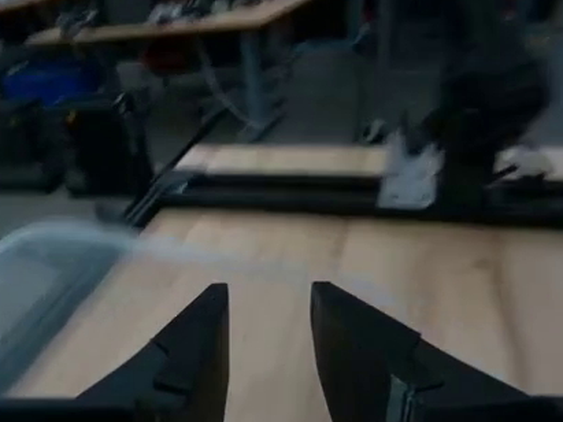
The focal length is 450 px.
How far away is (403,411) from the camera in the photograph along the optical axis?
63 millimetres

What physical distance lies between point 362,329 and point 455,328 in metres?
0.33

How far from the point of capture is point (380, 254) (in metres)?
0.46

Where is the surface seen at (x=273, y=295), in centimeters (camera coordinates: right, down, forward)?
(-0.9, 8.1, 42.5)

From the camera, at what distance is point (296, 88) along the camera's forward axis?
3428mm

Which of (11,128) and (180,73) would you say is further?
(180,73)

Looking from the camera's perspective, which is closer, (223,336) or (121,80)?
(223,336)

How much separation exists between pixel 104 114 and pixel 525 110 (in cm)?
208.7

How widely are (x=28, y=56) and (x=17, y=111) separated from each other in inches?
32.34

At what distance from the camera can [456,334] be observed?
0.37 metres

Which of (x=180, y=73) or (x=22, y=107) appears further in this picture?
(x=180, y=73)

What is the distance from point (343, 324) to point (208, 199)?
19.32 inches

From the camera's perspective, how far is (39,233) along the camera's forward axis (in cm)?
28.3

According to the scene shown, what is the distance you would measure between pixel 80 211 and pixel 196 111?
49.74 inches

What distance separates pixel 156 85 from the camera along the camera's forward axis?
354.9 cm

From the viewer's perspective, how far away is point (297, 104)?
3129 millimetres

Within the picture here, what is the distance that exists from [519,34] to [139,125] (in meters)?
2.15

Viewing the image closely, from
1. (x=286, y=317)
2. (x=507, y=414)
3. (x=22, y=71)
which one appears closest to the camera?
(x=507, y=414)

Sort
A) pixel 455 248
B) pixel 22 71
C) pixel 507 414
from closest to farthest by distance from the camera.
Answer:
pixel 507 414, pixel 455 248, pixel 22 71

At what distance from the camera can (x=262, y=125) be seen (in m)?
2.79

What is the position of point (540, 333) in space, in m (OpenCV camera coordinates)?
(0.197, 0.095, 0.364)

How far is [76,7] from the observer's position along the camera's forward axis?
288.3 centimetres

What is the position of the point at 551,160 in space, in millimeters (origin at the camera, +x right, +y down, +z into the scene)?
(308, -57, 555)
